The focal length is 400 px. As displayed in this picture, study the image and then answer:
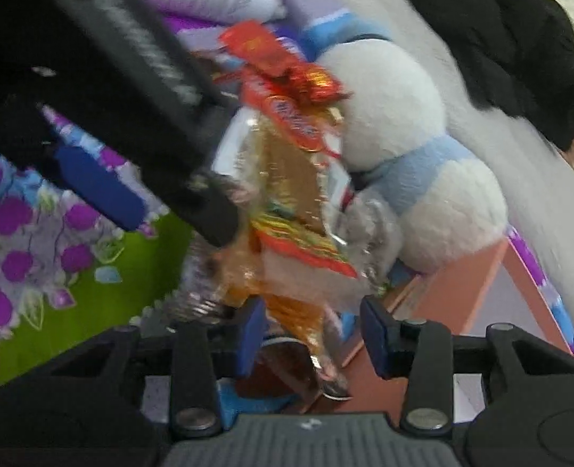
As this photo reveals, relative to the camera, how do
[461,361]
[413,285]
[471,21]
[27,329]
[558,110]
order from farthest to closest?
[558,110], [471,21], [413,285], [27,329], [461,361]

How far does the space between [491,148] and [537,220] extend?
0.12 metres

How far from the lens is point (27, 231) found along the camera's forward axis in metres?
0.19

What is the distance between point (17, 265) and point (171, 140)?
13.0 centimetres

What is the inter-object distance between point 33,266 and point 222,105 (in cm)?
14.2

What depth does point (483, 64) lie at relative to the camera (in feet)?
1.77

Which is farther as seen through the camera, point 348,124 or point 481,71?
point 481,71

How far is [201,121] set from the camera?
0.392 feet

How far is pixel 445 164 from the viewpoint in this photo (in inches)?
12.06

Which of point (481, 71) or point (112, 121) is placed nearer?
point (112, 121)

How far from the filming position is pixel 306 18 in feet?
1.28

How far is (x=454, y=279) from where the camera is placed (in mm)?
256

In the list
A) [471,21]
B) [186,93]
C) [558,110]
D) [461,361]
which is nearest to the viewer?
[461,361]

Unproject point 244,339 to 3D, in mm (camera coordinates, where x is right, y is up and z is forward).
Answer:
(-11, -27, 99)

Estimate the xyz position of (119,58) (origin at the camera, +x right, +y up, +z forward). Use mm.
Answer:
(-44, 44, 89)

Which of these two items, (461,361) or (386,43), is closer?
(461,361)

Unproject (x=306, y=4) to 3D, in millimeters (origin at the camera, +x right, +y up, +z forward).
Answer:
(18, 250, 383)

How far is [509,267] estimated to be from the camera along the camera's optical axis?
270 millimetres

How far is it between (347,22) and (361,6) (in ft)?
0.21

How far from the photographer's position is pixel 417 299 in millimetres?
272

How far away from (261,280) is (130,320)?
3.27 inches

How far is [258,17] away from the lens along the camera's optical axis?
36.4 centimetres

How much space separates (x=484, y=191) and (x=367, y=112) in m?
0.12
